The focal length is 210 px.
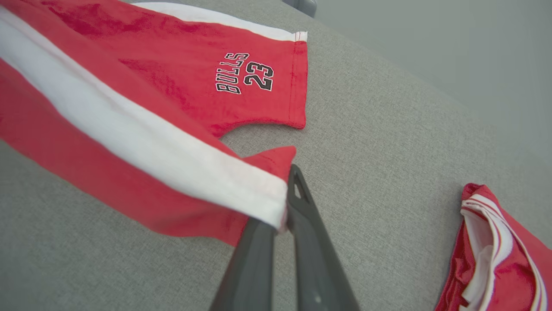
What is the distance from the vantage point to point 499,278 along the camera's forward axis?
0.170 m

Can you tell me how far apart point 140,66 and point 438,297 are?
0.361 m

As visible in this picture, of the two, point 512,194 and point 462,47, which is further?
point 462,47

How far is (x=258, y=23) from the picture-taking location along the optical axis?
287 millimetres

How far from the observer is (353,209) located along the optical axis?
0.204 meters

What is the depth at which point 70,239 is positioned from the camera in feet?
0.546

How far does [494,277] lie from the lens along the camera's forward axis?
16.8 cm

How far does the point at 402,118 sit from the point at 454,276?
0.569 feet

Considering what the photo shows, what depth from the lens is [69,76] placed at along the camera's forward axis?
9.5 cm

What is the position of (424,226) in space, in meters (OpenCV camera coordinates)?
(0.147, 0.072, 0.209)

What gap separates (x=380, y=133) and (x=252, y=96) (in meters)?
0.152

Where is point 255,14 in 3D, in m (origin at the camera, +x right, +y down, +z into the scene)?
(-0.029, -0.199, 0.299)

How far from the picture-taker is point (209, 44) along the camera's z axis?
0.251m

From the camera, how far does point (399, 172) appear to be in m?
0.229

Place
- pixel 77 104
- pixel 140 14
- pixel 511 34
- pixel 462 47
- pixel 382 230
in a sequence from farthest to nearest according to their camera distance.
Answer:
pixel 462 47
pixel 511 34
pixel 140 14
pixel 382 230
pixel 77 104

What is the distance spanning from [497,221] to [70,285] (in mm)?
356

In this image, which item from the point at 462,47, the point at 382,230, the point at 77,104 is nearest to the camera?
the point at 77,104

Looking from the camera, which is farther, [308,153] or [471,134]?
[471,134]

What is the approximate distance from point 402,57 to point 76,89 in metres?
0.667

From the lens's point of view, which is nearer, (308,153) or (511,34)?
(308,153)

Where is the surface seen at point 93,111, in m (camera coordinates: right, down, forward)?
(-0.080, -0.019, 0.091)

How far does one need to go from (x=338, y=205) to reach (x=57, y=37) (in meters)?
0.232

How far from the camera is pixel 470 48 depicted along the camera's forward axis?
45.7 centimetres
